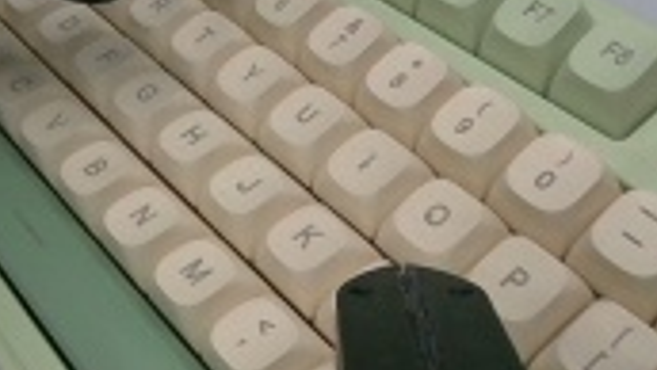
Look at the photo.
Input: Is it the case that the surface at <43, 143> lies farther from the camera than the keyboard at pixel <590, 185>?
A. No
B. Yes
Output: B. Yes
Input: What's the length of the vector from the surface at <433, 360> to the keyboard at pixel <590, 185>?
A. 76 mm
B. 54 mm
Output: A. 76 mm
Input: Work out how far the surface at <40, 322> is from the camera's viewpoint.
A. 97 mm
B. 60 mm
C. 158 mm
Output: C. 158 mm
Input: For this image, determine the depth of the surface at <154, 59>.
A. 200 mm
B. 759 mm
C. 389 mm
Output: A. 200 mm
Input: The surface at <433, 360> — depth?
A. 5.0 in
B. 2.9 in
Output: B. 2.9 in
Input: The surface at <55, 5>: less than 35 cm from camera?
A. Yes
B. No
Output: A. Yes
